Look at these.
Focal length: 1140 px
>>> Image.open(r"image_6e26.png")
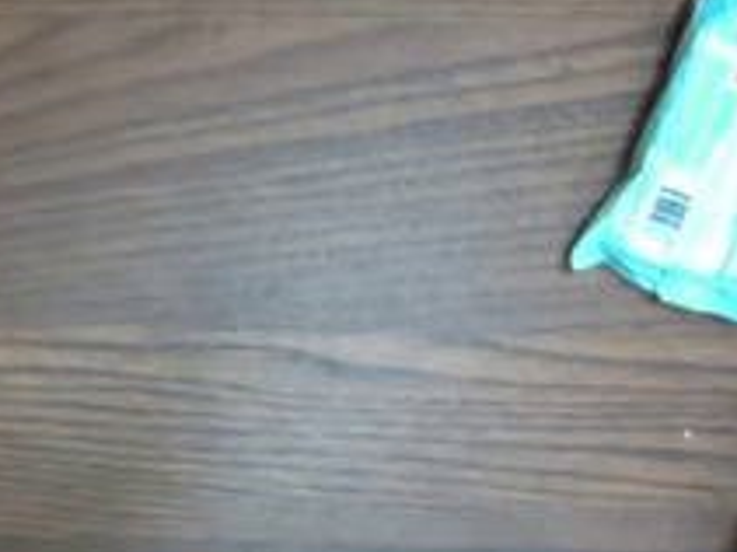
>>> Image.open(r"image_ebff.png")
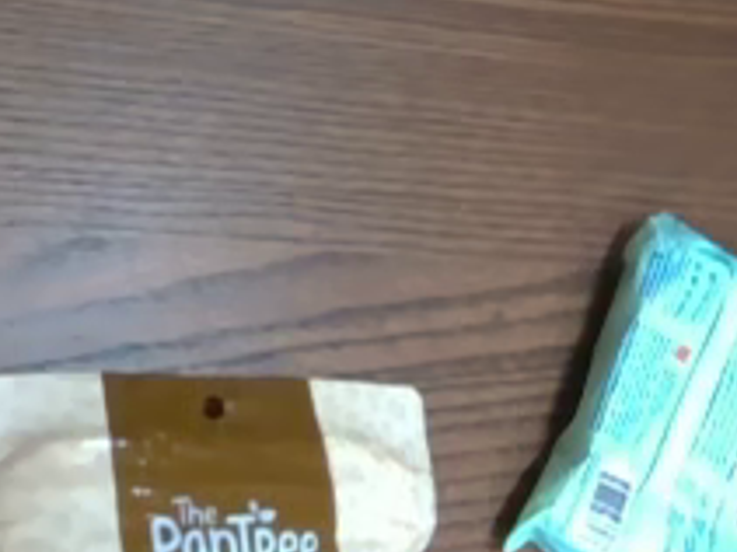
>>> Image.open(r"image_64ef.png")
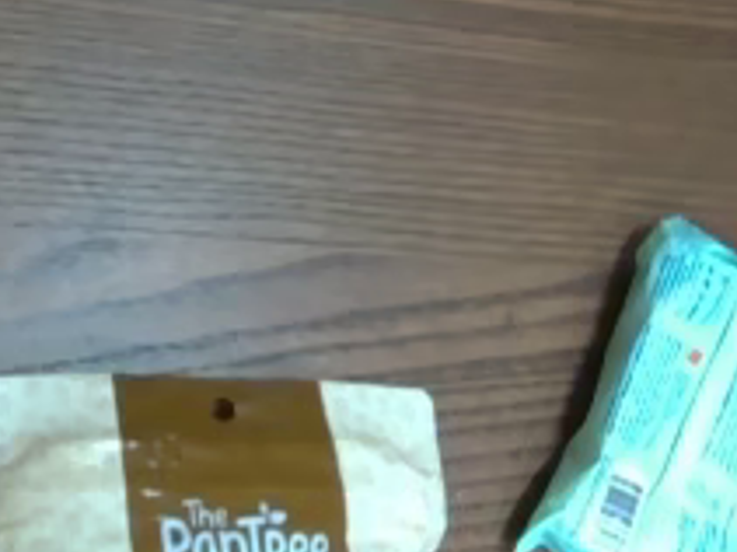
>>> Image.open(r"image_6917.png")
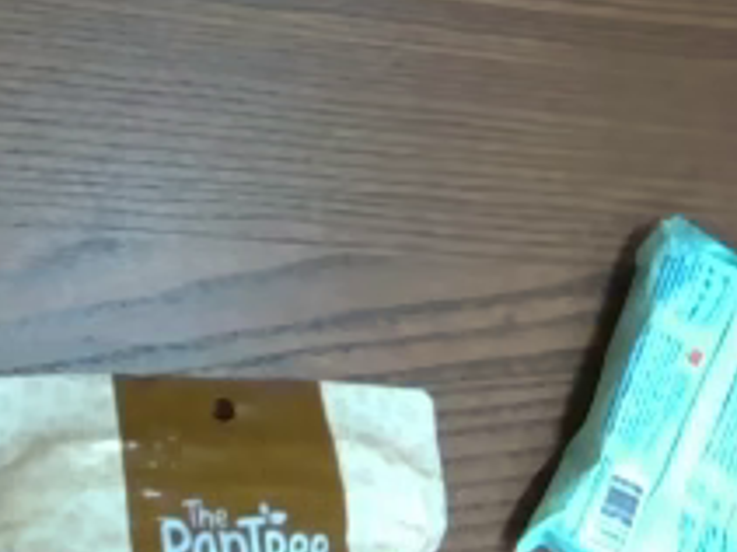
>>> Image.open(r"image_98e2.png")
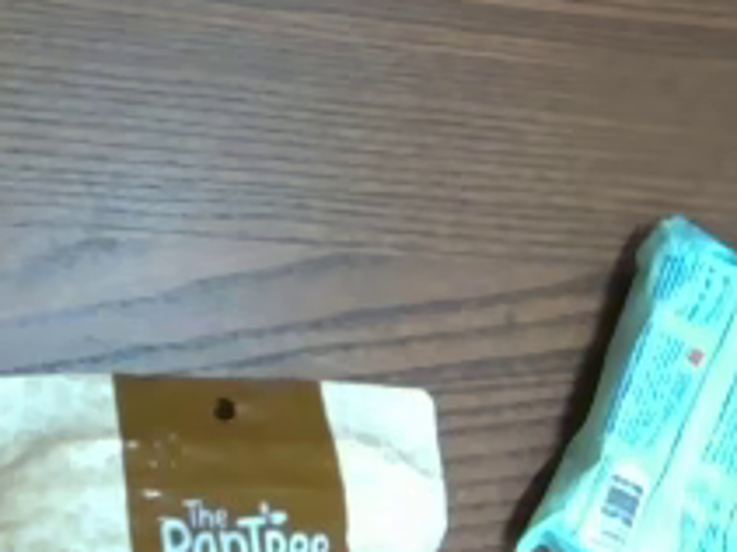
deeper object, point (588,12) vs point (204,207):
Point (588,12)
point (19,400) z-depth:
12 inches
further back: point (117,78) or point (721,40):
Point (721,40)
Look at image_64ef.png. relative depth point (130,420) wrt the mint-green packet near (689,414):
-3 inches
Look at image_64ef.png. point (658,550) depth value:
15 inches
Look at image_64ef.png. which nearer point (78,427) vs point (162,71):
Point (78,427)
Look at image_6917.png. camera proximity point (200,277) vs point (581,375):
Point (200,277)
